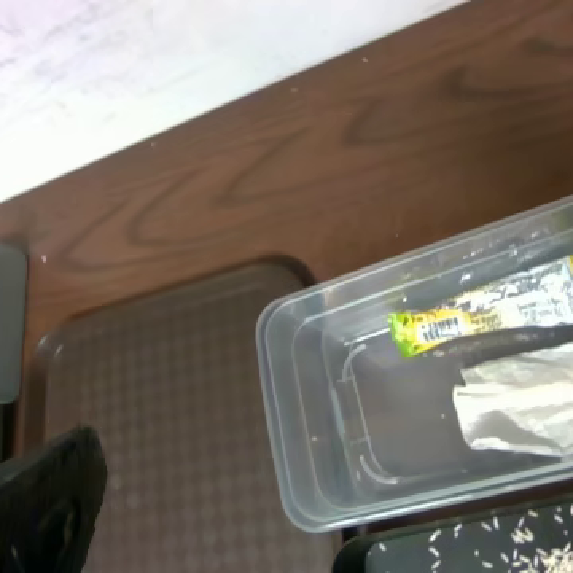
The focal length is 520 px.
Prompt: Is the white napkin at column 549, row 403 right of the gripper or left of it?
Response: Right

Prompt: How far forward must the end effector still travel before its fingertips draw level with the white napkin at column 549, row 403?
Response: 0.189 metres

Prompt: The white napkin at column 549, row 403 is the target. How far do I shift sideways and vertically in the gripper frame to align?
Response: Right 0.122 metres, down 0.129 metres

